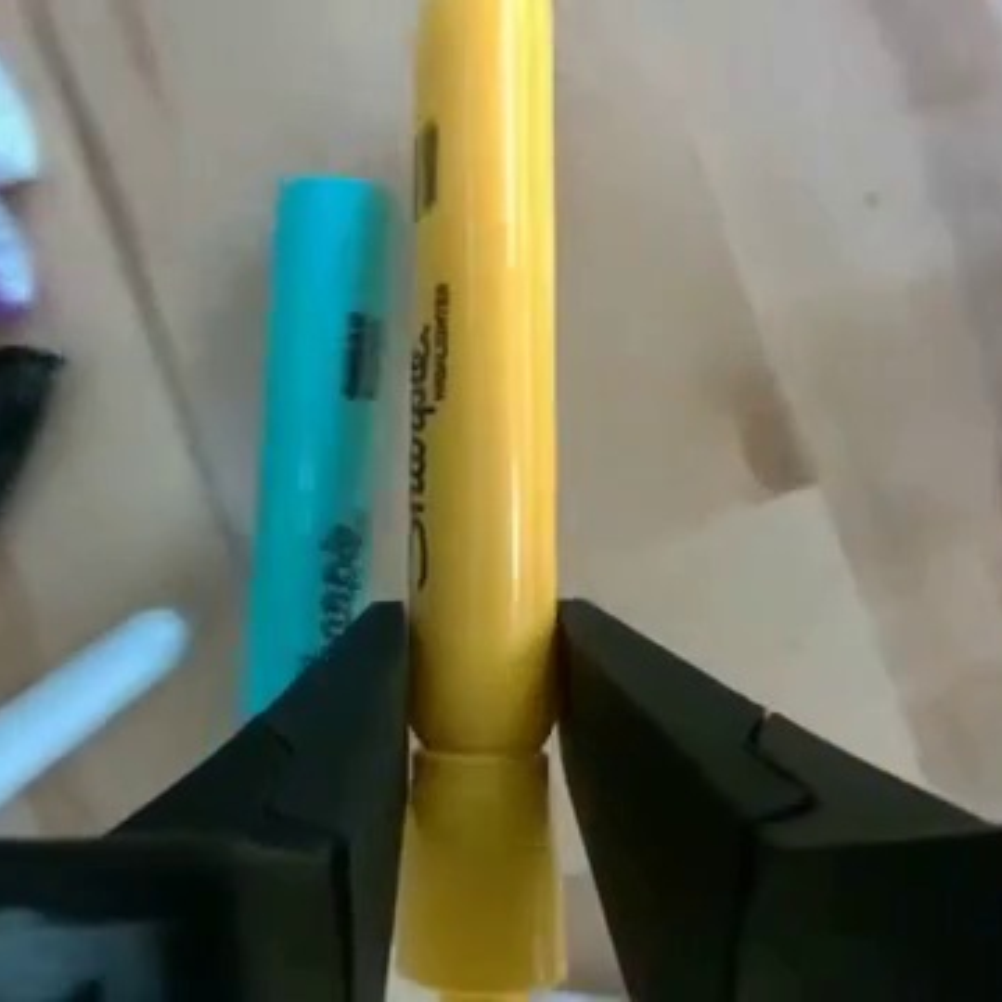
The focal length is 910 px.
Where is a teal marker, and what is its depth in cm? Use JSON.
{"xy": [335, 210], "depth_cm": 12.0}
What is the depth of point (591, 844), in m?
0.096
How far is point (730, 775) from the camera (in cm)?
6.6
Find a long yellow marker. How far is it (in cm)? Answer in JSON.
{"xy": [482, 944], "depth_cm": 9.1}
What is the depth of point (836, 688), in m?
0.138
